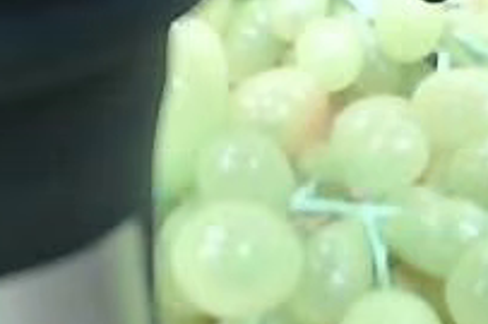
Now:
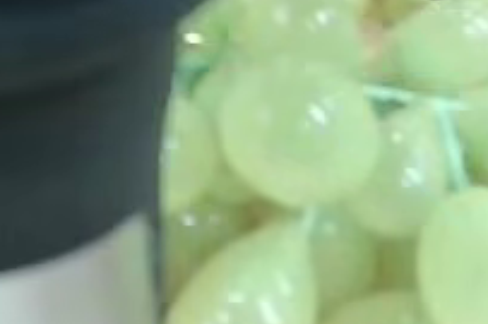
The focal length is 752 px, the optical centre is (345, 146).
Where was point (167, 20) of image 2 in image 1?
on the gripper
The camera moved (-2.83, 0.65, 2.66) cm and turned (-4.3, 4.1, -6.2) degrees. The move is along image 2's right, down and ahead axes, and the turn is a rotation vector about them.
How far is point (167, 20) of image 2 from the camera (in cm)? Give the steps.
In image 1: it moves with the camera, so can't triangulate
Depth by eye ≈ 5.6 cm
